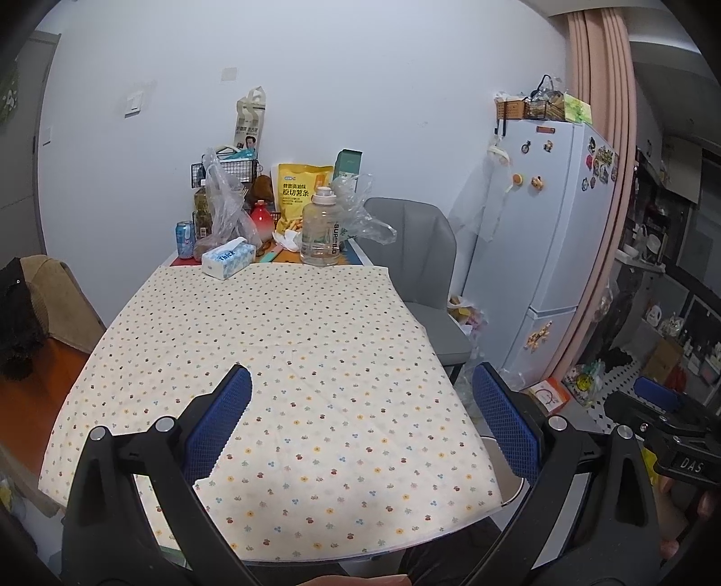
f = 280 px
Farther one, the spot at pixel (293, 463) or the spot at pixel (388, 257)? spot at pixel (388, 257)
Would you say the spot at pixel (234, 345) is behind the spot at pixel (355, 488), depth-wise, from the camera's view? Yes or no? Yes.
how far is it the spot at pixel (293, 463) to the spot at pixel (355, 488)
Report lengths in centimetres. 8.1
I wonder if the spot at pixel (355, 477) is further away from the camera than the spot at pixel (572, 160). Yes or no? No.
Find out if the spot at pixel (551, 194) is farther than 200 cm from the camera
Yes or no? No.
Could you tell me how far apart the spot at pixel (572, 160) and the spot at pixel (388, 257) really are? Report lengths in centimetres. 93.8
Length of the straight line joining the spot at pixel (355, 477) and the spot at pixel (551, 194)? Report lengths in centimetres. 120.9
